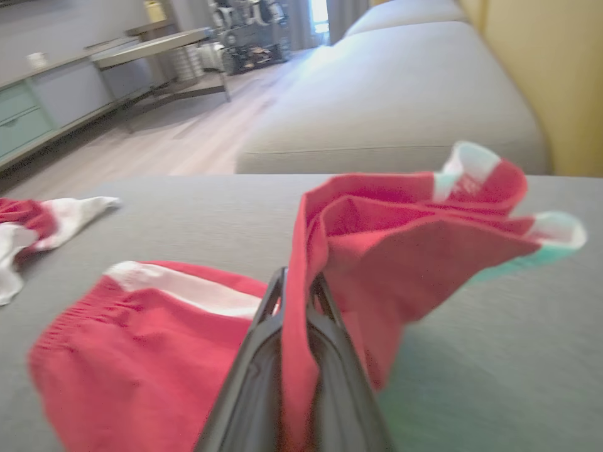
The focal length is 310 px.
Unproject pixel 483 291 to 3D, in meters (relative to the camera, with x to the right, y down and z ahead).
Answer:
(0.125, 0.045, 0.211)

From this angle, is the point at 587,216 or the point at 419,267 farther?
the point at 587,216

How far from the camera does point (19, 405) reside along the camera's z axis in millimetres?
210

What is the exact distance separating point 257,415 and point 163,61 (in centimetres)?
334.2

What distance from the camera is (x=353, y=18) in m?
3.289

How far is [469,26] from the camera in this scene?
45.51 inches

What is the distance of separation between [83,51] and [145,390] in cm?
304.6

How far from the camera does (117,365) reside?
160 mm

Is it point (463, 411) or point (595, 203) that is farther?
point (595, 203)

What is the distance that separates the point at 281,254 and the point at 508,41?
921 millimetres

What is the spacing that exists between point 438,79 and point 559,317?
63.5cm

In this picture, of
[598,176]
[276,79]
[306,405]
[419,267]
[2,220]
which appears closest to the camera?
[306,405]

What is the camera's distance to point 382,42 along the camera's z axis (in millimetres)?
1090

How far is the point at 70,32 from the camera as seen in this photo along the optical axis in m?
2.302

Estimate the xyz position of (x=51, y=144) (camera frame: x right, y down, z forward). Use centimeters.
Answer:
(-186.5, -61.0, 226.9)

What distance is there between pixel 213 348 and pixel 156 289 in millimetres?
62

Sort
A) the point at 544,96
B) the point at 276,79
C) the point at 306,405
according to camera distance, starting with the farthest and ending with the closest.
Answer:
the point at 276,79
the point at 544,96
the point at 306,405

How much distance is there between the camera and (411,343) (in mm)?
190

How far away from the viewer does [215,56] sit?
3.195 meters

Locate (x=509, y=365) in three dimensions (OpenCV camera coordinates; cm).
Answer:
(11.8, 7.9, 16.9)

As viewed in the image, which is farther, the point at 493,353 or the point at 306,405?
the point at 493,353

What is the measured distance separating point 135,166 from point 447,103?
5.118 feet

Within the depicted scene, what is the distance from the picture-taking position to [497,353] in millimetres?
176
